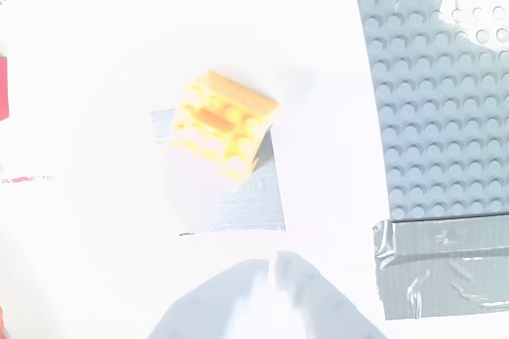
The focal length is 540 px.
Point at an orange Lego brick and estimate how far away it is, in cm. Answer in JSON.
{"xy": [221, 120], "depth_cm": 19.4}
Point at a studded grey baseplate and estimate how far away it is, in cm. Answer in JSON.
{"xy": [434, 3], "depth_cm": 16.8}
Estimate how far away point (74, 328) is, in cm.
30.7
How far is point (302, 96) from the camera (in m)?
0.202
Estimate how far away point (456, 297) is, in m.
0.203
